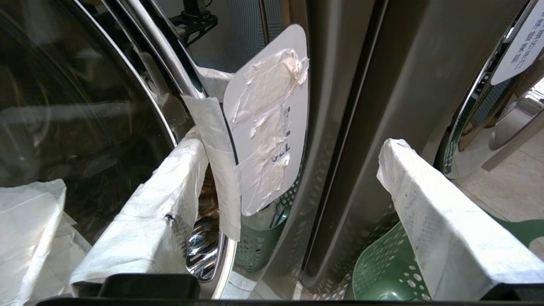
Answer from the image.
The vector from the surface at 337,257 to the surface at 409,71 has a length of 306 mm.
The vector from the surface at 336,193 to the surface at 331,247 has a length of 121 mm.
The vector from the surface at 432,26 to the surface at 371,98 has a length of 65 mm.
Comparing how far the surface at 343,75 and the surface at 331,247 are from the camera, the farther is the surface at 331,247.
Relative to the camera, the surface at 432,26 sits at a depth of 192 mm.
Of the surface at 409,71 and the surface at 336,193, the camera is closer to the surface at 409,71.
